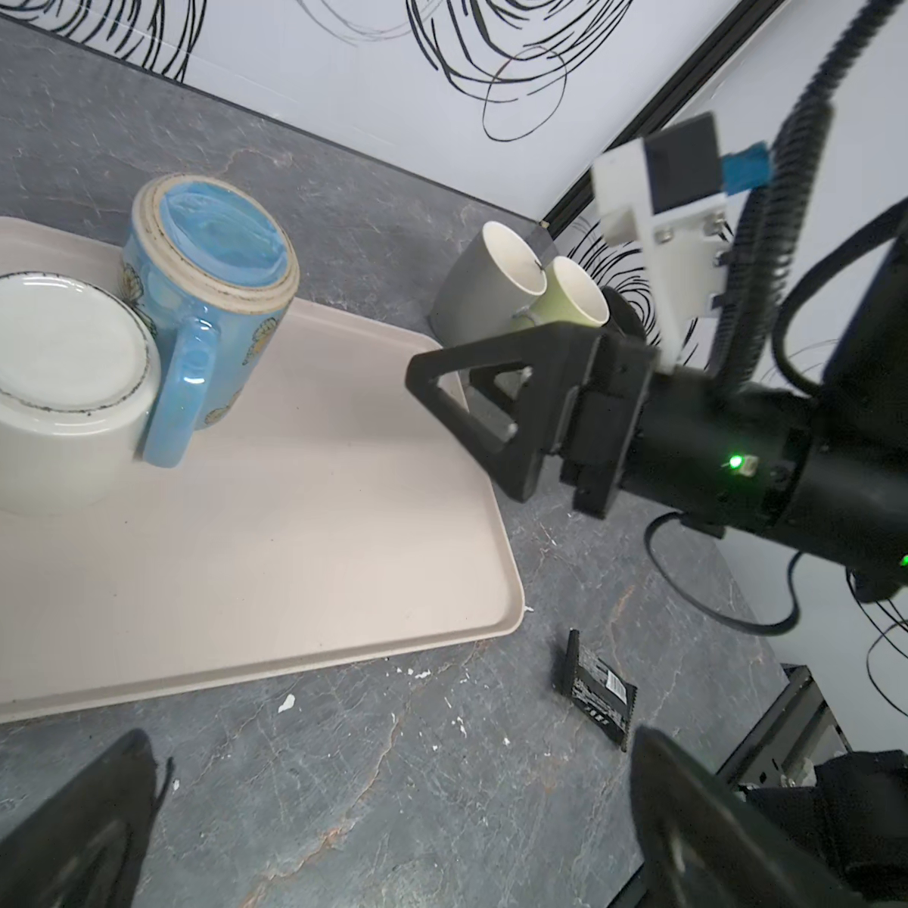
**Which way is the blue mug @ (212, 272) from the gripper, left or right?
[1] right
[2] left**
[2] left

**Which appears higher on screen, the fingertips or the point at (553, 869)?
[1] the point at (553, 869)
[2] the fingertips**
[2] the fingertips

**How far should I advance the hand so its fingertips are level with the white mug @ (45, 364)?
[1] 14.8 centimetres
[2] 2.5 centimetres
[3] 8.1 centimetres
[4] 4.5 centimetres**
[1] 14.8 centimetres

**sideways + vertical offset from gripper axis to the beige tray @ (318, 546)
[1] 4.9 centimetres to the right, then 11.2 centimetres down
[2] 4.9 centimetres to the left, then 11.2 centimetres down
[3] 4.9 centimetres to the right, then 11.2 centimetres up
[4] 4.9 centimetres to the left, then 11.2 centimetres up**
[2] 4.9 centimetres to the left, then 11.2 centimetres down

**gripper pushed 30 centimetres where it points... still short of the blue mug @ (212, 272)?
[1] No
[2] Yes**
[1] No

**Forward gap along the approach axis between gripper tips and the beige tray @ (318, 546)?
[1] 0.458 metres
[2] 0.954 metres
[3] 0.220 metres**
[3] 0.220 metres

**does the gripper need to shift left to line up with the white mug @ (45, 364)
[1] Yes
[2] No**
[1] Yes

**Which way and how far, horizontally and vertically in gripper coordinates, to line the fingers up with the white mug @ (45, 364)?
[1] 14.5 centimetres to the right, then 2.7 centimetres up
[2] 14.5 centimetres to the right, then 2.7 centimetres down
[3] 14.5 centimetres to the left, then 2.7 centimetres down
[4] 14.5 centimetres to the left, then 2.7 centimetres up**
[4] 14.5 centimetres to the left, then 2.7 centimetres up

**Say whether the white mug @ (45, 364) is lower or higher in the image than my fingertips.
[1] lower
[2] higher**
[2] higher

